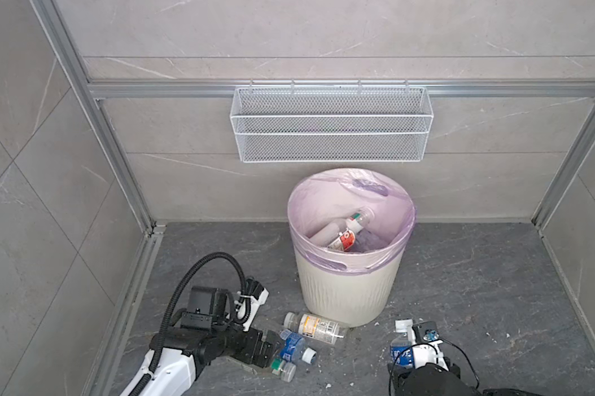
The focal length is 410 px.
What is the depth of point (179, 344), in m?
0.587
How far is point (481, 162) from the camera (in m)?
1.113
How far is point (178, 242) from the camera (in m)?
1.183
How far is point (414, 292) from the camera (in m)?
1.070
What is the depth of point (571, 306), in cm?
110.2
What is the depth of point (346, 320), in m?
0.980
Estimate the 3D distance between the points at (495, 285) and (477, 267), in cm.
6.9
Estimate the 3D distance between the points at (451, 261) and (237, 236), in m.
0.613
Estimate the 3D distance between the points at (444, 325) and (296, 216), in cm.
45.1
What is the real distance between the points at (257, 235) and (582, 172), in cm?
90.2
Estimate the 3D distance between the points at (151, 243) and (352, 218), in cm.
63.0
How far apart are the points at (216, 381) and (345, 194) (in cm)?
51.6
